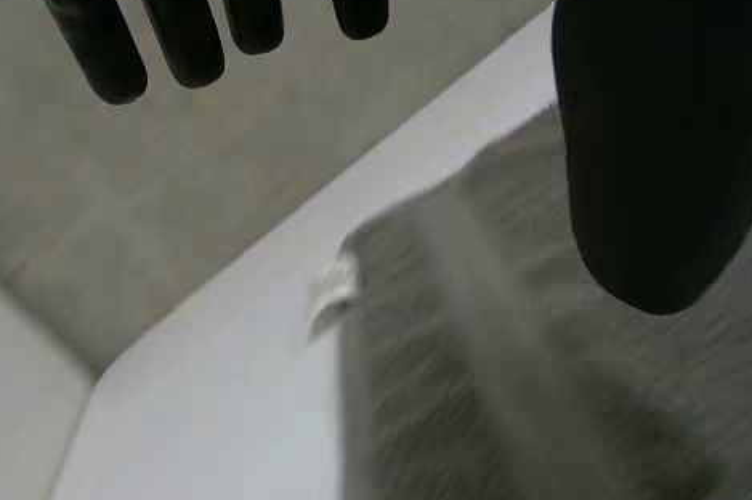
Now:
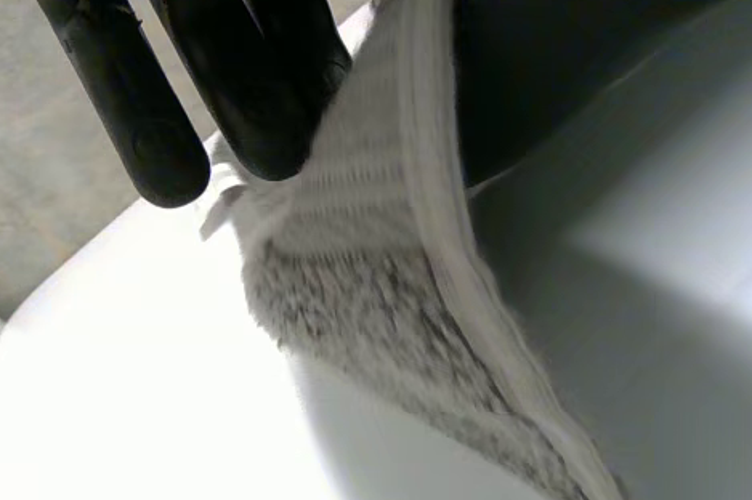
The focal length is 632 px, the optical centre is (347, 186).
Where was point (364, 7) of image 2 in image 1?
[429, 103]
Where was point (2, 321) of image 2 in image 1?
[96, 376]
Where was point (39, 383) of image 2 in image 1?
[135, 451]
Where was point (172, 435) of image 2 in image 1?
out of view
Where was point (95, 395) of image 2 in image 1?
[188, 472]
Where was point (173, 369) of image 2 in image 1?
[259, 460]
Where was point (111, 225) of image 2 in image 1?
[193, 296]
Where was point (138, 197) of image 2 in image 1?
[218, 271]
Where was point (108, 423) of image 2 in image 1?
out of view
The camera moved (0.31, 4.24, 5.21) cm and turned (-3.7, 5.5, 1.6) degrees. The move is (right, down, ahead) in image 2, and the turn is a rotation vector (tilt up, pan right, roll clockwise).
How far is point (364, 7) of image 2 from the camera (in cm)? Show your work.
Match in image 1: (429, 103)
Lens distortion: small
Corrected for the turn = (429, 103) rotated by (3.7, -5.5, -1.6) degrees = (365, 60)
Shift in y = 60 − 7 = 53 px
Pixels from centre = 60 − 186 = -126 px
Depth = (focal length × move down − pixels from centre × move ahead) / shift = (632 × 4.24 − (-126) × 5.21) / 53 = (2679.68 − (-656.46)) / 53 = 3336.14 / 53 = 62.9 cm
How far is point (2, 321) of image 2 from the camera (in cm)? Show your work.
Match in image 1: (96, 376)
Lens distortion: small
Corrected for the turn = (96, 376) rotated by (3.7, -5.5, -1.6) degrees = (33, 347)
Shift in x = 33 − 2 = 31 px
Pixels from centre = 33 − 347 = -314 px
Depth = (focal length × move right − pixels from centre × move ahead) / shift = (632 × 0.31 − (-314) × 5.21) / 31 = (195.92 − (-1635.94)) / 31 = 1831.86 / 31 = 59.1 cm
